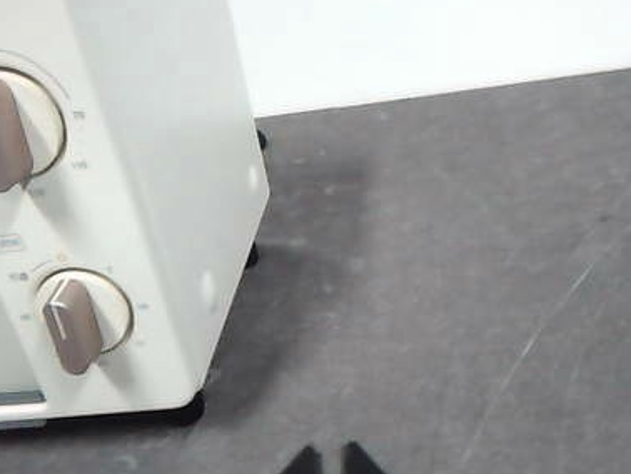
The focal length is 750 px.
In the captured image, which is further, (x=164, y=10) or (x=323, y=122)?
(x=323, y=122)

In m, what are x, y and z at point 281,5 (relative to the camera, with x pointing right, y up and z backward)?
(-0.029, 0.196, -0.655)

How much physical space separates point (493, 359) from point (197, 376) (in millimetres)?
136

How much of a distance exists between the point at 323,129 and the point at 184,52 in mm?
325

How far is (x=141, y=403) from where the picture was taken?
11.96 inches

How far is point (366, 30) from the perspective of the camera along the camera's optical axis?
0.66 meters

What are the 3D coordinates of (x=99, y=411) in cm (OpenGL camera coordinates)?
(-8.9, -7.2, -30.8)

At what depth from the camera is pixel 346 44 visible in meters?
0.67

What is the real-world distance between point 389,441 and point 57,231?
154 mm

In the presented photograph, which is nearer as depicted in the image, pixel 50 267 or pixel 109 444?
pixel 50 267

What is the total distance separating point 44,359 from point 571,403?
0.21 metres

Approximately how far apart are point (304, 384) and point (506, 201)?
20.7 centimetres

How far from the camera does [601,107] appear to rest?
60.3cm

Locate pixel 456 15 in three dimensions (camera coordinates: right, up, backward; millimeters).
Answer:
(120, 187, -652)

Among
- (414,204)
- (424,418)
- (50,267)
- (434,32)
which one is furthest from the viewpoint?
(434,32)

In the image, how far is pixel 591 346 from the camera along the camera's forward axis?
34.0 cm

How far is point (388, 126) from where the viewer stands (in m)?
0.64

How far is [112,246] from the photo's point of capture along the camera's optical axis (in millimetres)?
269

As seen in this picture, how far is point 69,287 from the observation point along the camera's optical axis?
273 mm

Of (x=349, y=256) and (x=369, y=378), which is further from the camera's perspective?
(x=349, y=256)

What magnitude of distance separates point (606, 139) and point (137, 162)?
1.281ft

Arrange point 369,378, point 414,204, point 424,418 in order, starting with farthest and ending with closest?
point 414,204
point 369,378
point 424,418

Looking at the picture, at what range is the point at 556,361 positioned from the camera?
1.098 feet
